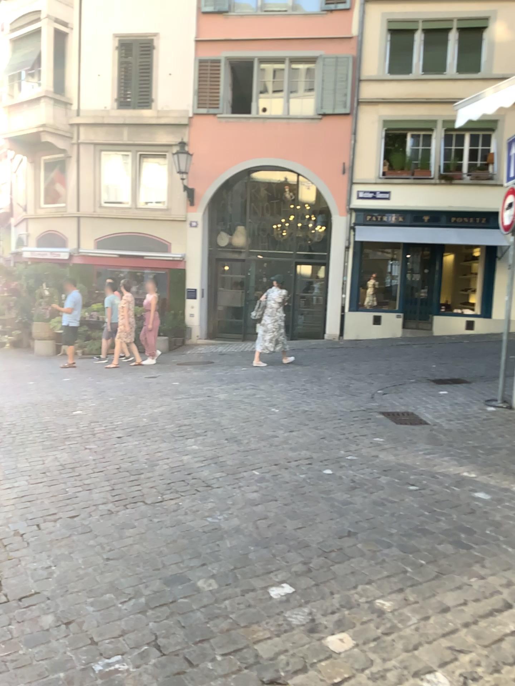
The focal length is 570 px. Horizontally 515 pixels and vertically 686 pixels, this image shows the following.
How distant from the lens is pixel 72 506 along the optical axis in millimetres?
3568

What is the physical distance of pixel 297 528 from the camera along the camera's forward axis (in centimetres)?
317

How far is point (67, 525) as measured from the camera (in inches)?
129

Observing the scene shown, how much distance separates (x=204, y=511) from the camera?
344 cm

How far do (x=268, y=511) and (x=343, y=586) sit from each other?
0.97 metres

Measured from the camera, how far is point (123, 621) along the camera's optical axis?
2.27 metres

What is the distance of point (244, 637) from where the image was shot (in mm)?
2141

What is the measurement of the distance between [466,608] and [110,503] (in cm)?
221

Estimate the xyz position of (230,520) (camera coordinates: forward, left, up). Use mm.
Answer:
(3303, 150, -1077)

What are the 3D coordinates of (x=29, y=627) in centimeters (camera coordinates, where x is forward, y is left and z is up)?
(226, 90, -116)

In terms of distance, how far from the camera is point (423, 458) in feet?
14.9

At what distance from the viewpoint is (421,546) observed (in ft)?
9.57

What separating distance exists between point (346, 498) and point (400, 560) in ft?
2.89

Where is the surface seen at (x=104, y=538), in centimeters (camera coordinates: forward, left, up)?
(308, 83, -111)

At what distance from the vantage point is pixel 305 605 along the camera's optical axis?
2.35m
